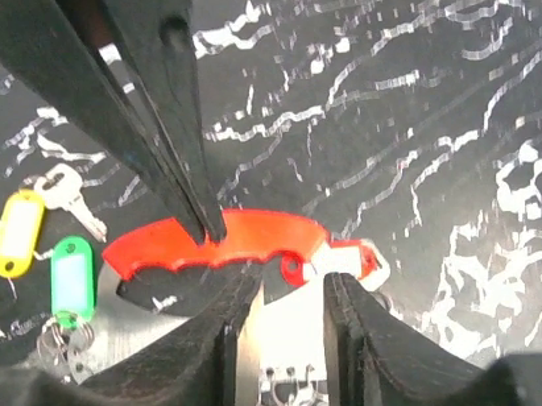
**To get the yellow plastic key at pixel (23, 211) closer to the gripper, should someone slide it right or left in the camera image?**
Right.

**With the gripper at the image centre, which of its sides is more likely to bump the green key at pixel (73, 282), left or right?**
Left.

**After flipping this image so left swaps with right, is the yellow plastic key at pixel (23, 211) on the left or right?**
Right.

